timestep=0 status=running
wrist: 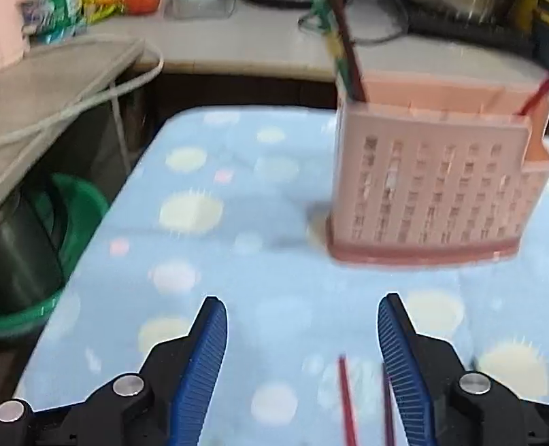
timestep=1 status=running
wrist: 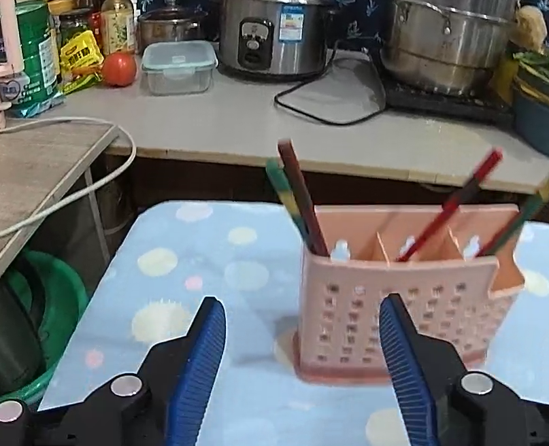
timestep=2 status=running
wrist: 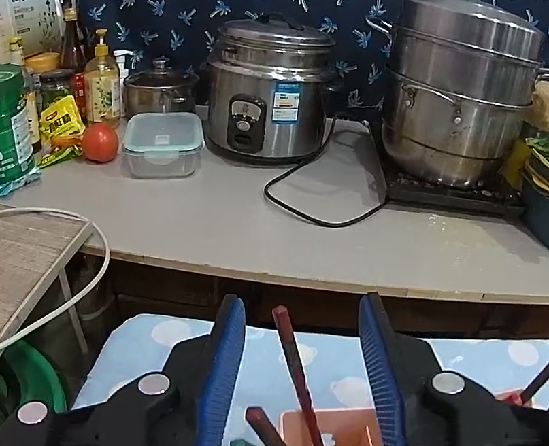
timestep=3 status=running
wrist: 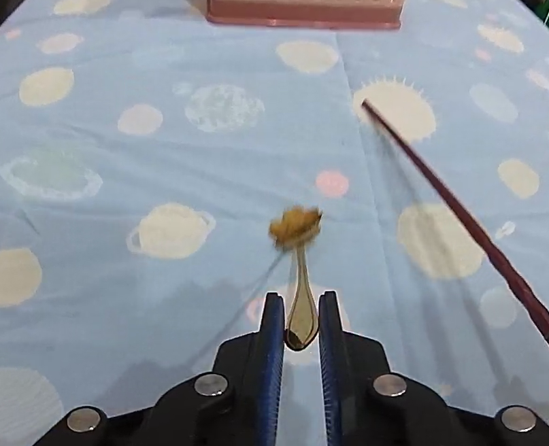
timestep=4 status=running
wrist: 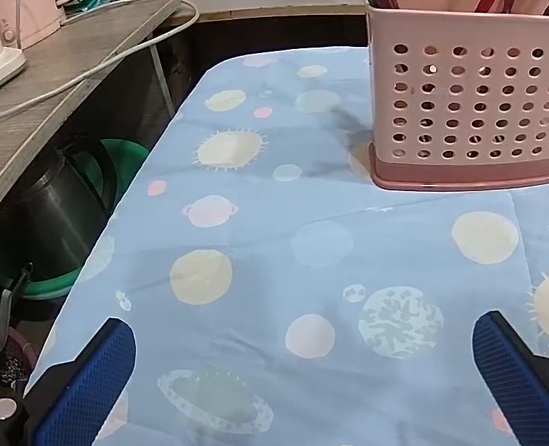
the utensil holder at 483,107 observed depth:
25 cm
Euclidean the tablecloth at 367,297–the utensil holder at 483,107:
15 cm
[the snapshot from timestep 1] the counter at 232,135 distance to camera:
64 cm
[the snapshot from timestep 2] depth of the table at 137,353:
45 cm
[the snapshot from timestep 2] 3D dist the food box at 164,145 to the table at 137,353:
37 cm
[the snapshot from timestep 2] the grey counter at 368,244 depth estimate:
61 cm
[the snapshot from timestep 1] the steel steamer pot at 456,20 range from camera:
62 cm
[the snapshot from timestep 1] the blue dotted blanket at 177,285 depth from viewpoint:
43 cm
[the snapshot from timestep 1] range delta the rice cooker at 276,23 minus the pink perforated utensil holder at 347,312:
45 cm
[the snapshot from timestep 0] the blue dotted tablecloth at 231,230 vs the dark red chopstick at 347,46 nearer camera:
The dark red chopstick
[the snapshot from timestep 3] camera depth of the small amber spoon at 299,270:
20 cm
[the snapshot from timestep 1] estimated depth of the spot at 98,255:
71 cm
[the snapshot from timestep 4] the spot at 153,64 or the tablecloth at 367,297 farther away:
The spot at 153,64
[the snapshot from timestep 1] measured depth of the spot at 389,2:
70 cm
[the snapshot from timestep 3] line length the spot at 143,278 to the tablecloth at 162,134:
10 cm
